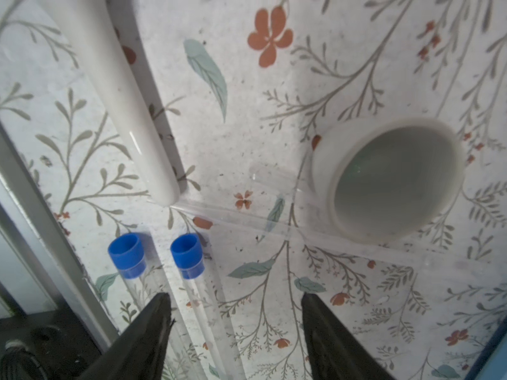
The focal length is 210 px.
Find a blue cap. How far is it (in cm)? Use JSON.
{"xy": [189, 263], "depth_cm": 10.9}
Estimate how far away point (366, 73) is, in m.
0.091
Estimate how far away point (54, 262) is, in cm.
12.2
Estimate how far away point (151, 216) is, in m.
0.114
